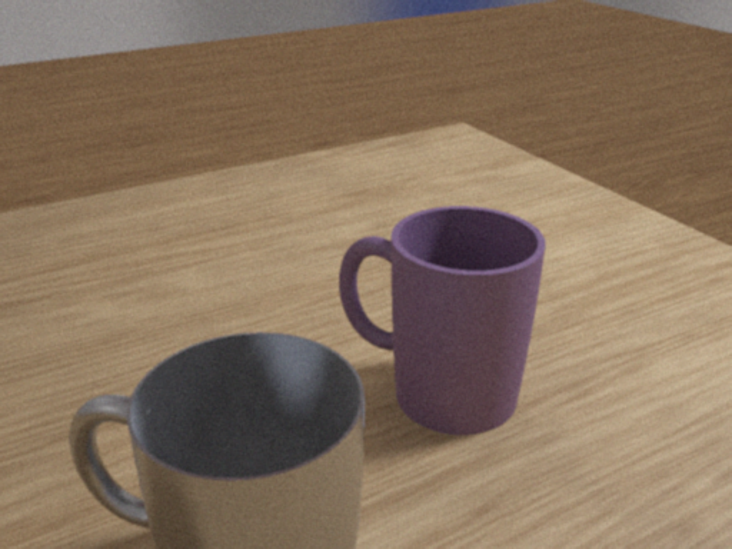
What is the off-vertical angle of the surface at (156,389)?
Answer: About 0°
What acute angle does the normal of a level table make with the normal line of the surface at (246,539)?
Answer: About 89°
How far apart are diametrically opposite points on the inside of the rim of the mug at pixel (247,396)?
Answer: About 3 in
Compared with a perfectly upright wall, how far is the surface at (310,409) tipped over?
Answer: About 2°
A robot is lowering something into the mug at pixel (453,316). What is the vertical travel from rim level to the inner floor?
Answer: About 3 in
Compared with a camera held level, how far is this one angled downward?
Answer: About 29°
